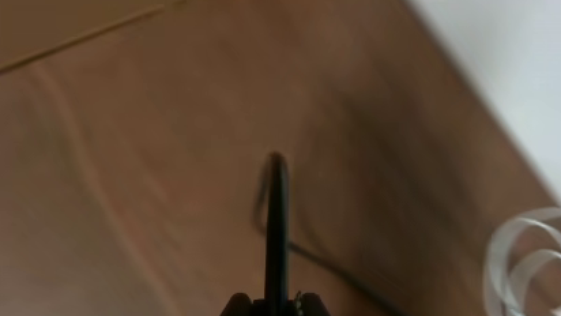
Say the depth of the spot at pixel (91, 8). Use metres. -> 0.335 m.
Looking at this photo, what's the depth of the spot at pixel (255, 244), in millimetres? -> 344 mm.
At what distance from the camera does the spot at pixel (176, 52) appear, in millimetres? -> 378 mm.
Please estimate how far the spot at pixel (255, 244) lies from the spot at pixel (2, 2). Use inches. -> 9.4 in.
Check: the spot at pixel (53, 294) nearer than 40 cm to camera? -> Yep.
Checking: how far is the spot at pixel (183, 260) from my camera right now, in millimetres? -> 327 mm.
